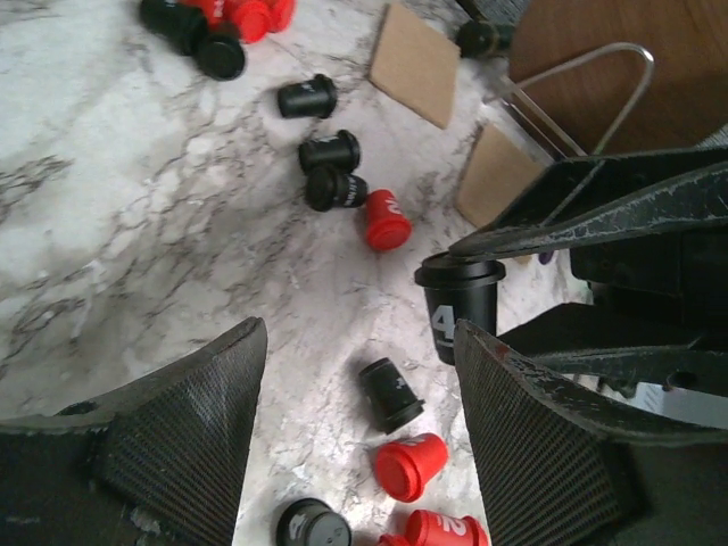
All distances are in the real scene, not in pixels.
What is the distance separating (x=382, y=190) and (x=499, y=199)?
0.16 metres

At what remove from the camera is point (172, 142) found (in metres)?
0.31

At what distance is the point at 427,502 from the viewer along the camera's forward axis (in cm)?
29.7

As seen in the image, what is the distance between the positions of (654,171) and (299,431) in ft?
0.76

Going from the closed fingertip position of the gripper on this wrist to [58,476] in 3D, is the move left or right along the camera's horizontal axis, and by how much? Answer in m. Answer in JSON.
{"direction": "left", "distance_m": 0.030}

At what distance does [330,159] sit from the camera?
0.34 metres

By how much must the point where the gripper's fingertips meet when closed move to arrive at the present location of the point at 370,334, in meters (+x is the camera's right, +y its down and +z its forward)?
(0.011, 0.026, 0.178)

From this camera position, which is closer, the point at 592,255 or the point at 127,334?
the point at 592,255

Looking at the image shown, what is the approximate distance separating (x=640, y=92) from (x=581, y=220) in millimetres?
411

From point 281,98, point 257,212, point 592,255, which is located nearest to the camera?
point 592,255

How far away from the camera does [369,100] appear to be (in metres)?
0.43

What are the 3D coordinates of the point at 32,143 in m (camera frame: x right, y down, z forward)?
(-0.199, -0.079, 0.264)

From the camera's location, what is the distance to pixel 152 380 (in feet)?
0.30

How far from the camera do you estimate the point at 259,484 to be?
0.25m

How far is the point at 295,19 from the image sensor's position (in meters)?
0.43

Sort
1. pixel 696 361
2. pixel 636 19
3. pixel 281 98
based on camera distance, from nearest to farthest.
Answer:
pixel 696 361 → pixel 281 98 → pixel 636 19

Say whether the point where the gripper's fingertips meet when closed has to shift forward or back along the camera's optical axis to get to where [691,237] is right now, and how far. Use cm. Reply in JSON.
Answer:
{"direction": "forward", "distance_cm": 2.6}

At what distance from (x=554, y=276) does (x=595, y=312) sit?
284 mm

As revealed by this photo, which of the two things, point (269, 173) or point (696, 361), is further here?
point (269, 173)

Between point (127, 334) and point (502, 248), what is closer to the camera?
point (502, 248)

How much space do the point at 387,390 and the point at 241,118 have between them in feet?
0.77

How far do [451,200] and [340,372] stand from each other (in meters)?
0.22

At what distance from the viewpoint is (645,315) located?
0.21 meters

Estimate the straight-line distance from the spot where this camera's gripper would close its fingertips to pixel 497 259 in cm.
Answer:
6.3

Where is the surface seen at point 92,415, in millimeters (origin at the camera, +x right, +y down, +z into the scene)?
(-44, 23, 71)

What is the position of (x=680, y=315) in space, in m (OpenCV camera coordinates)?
(0.137, 0.018, 0.191)

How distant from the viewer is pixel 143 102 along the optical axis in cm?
31.2
